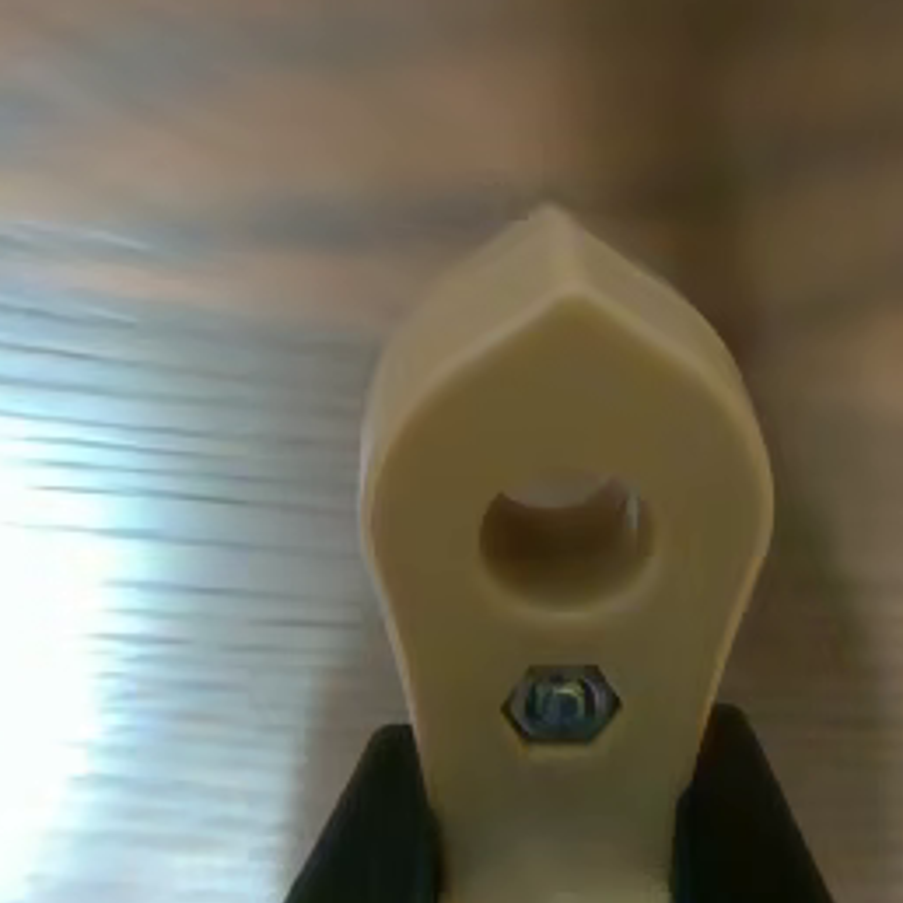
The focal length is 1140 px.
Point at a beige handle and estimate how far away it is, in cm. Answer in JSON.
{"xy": [593, 558], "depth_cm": 7.7}
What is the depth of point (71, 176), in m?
0.16
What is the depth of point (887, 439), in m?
0.17
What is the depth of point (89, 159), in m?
0.16
